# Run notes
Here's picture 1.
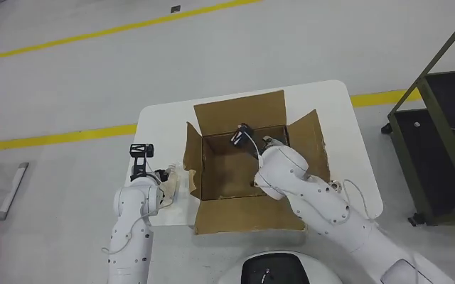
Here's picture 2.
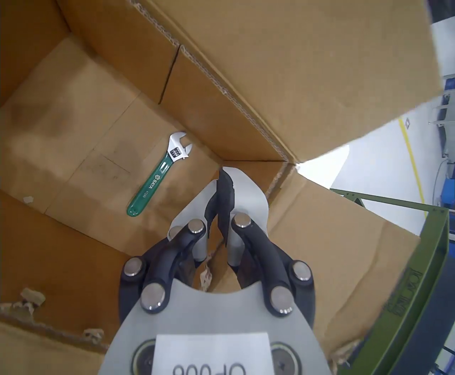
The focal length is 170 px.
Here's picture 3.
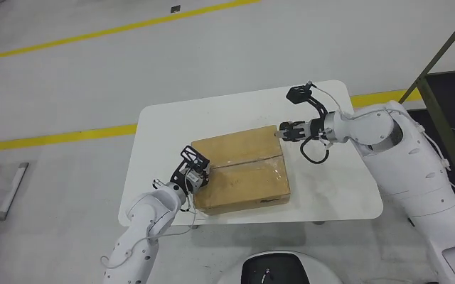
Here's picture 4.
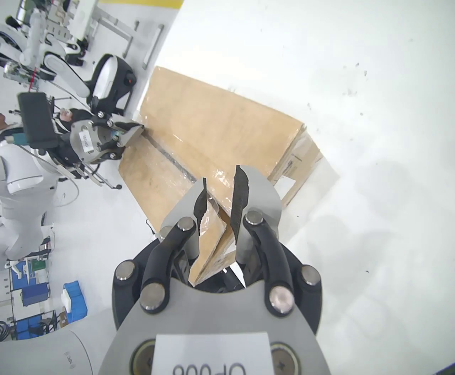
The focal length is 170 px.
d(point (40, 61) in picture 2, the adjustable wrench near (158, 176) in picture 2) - 214 millimeters
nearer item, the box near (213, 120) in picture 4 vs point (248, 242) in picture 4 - point (248, 242) in picture 4
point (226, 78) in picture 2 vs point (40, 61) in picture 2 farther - point (40, 61) in picture 2
